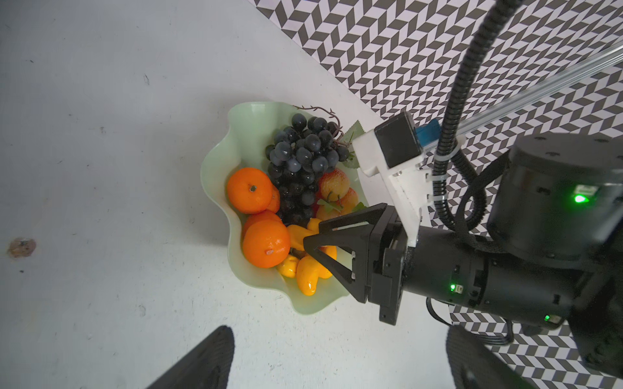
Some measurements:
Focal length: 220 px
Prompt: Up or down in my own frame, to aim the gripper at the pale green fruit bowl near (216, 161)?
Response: up

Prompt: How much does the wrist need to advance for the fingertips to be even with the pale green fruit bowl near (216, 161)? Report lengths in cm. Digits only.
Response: 11.9

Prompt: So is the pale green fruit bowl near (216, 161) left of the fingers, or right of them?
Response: left

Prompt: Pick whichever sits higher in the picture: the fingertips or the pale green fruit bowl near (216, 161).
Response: the pale green fruit bowl near (216, 161)

